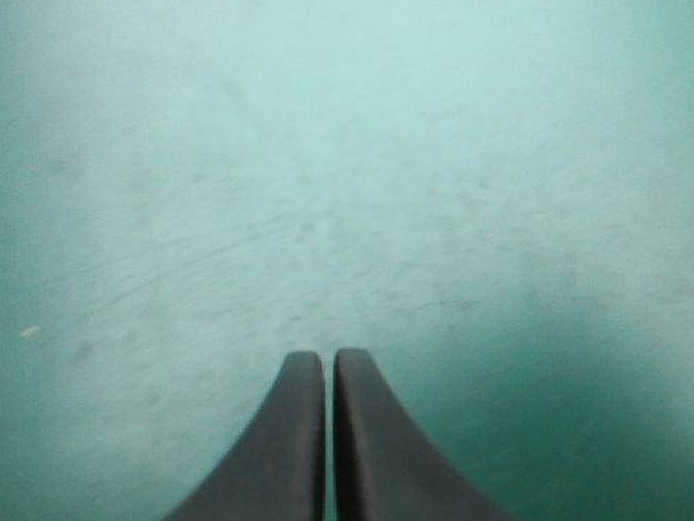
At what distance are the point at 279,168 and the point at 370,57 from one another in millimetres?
86

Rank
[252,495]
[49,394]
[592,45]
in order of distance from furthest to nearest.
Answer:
[592,45]
[49,394]
[252,495]

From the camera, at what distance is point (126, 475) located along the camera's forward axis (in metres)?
0.27

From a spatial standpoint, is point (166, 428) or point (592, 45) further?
point (592, 45)

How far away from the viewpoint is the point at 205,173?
316 mm

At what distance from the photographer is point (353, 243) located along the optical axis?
13.01 inches

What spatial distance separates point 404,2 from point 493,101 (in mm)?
77

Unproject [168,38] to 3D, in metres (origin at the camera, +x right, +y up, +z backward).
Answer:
(-0.087, 0.109, -0.330)

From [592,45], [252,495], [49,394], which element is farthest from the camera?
[592,45]

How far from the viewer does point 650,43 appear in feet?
1.31

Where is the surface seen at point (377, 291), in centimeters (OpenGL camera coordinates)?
(1.4, -1.4, -32.6)

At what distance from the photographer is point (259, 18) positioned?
0.35 metres

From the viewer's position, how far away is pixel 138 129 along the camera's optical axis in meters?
0.31

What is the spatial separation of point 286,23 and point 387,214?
0.378 feet

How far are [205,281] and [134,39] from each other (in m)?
0.12

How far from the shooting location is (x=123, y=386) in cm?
27.6

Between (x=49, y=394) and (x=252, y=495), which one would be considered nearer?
(x=252, y=495)

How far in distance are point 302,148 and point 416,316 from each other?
9.8cm

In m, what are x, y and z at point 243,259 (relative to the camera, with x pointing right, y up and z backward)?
(-0.047, 0.001, -0.309)

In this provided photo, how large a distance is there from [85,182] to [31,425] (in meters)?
0.10

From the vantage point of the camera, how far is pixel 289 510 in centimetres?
7.3

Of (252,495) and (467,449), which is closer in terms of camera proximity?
(252,495)

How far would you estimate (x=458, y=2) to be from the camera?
15.48 inches
